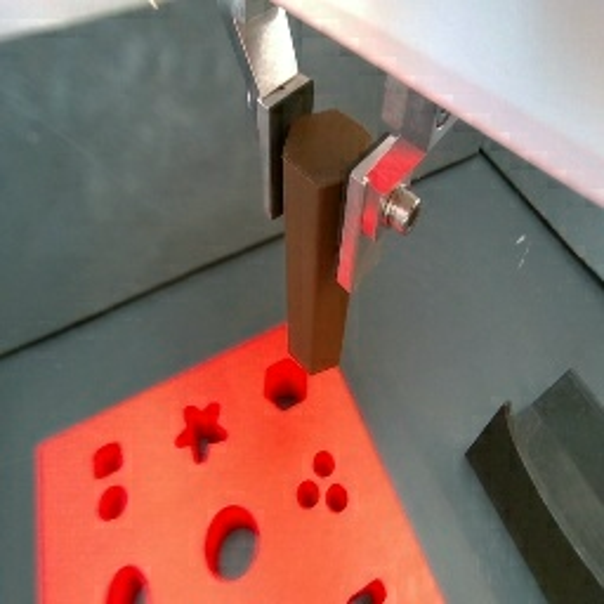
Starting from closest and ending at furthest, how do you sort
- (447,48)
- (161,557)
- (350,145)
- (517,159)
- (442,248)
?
(447,48), (350,145), (161,557), (442,248), (517,159)

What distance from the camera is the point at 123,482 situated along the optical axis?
0.262m

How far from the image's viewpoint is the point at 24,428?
0.332 metres

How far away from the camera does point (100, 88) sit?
1.184 feet

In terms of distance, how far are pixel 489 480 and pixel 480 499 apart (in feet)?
0.052

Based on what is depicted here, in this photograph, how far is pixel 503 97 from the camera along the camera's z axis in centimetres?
6.4

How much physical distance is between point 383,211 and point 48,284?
0.372 meters

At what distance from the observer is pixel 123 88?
0.367 metres

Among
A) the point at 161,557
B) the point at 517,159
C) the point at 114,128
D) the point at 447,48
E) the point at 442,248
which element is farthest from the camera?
the point at 517,159

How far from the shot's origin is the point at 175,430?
0.280 m

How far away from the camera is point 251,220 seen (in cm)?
42.3

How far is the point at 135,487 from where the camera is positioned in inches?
10.24

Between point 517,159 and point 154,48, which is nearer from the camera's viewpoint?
point 154,48

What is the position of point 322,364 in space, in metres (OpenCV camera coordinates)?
(0.014, 0.024, 0.194)

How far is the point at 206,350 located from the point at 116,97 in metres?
0.210

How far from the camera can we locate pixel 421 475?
1.029 feet

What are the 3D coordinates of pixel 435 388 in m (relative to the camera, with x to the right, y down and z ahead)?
(0.134, 0.060, 0.351)

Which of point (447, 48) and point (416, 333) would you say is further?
point (416, 333)

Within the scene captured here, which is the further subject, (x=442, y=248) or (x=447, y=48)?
(x=442, y=248)

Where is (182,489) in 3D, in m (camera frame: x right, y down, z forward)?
(-0.079, 0.098, 0.260)

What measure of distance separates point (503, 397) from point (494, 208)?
0.678 ft

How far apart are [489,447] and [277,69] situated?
26.9 centimetres
